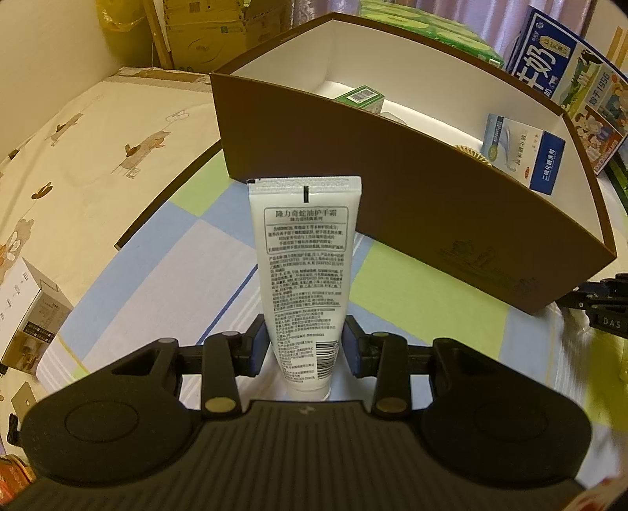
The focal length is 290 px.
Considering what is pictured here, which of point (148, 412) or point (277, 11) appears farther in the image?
point (277, 11)

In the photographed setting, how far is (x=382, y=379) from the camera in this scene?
0.072 metres

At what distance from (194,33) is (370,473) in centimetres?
126.5

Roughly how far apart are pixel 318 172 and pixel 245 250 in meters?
0.089

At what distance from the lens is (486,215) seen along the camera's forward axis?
0.569 feet

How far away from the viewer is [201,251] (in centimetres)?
24.2

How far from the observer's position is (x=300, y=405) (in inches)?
2.39

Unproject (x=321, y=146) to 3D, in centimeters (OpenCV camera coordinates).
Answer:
(1.1, -7.4, 20.2)

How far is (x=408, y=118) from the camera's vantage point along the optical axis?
1.186 ft

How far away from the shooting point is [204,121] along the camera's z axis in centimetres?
78.4

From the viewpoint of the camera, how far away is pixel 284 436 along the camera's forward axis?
0.168 feet

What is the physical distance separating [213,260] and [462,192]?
0.199m

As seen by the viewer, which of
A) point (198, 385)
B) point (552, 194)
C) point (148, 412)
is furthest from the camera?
point (552, 194)

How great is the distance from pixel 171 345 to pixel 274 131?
17.4cm

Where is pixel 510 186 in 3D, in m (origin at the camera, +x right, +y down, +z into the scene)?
(0.127, -0.039, 0.146)

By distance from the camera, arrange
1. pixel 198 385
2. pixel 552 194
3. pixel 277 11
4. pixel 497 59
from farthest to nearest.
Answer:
1. pixel 277 11
2. pixel 497 59
3. pixel 552 194
4. pixel 198 385

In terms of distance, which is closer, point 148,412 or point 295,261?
point 148,412

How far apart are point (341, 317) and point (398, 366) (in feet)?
0.161

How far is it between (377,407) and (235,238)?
0.212m

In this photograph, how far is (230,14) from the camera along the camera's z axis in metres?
0.747

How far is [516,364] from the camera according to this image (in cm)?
19.9

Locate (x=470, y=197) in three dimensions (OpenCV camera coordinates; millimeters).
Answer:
(108, -34, 171)

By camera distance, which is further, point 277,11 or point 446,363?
point 277,11
